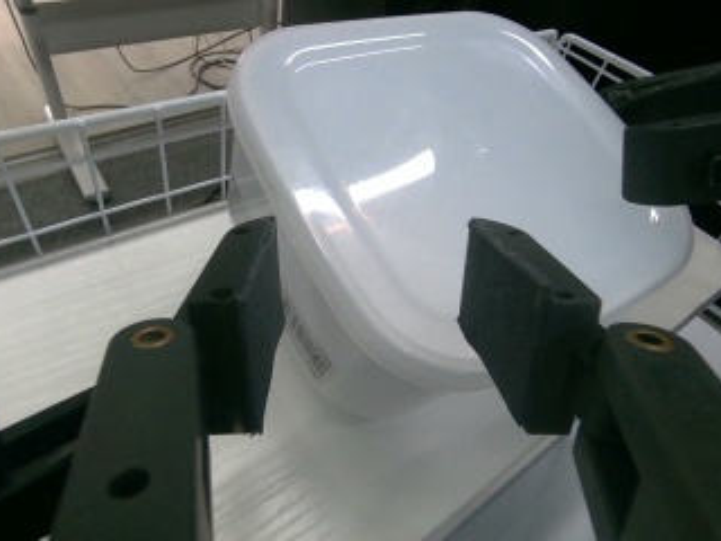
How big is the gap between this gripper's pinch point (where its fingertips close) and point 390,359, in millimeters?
106

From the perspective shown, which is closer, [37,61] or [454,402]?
[454,402]

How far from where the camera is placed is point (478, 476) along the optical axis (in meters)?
0.343

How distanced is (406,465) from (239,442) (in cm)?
11.6

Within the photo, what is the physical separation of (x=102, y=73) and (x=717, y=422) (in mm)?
2080

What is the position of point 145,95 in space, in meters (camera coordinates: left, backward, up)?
(0.760, -1.690, 0.616)

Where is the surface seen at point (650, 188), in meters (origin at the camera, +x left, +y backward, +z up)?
(-0.088, -0.153, 0.025)

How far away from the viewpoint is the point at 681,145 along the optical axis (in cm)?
14.4

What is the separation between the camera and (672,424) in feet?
0.202

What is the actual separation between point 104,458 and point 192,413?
0.011 m

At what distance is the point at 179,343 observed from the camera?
7.5 cm

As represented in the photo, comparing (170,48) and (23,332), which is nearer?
(23,332)

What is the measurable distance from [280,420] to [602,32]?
61.1cm

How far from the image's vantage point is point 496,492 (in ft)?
1.148

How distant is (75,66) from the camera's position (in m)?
1.737

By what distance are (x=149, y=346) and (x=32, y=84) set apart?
2016 mm

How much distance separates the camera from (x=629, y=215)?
0.961 ft

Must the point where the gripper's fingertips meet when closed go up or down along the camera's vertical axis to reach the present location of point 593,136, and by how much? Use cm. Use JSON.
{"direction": "up", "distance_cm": 8.7}

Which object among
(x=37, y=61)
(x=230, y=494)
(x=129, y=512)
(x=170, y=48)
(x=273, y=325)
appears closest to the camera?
(x=129, y=512)

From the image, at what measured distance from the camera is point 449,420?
0.367m

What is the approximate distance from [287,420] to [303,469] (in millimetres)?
36

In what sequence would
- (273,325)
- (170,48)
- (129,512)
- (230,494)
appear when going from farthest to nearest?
(170,48)
(230,494)
(273,325)
(129,512)

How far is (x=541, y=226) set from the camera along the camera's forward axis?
0.277 m

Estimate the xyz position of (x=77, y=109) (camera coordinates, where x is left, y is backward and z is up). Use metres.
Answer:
(0.940, -1.578, 0.535)

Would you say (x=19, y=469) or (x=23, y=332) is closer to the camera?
(x=19, y=469)

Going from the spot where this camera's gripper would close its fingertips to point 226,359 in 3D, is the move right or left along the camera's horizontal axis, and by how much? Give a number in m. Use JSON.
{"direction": "left", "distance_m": 0.029}

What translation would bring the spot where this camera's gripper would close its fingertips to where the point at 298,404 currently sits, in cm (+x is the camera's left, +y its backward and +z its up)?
(5.1, -24.3, -9.6)
